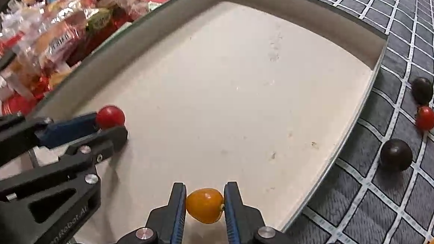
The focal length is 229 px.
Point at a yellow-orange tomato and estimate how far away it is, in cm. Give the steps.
Location: (205, 206)
Opposite edges: (205, 188), (205, 224)
Apparent size = 224 - 188 = 36 px
Real size ≈ 1.9 cm
Depth = focal length · real size / apparent size = 229 · 1.9 / 36 = 12.1 cm
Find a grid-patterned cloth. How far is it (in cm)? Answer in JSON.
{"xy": [376, 221], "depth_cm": 11.5}
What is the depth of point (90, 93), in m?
0.20
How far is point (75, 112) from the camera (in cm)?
19.9
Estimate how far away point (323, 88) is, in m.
0.17
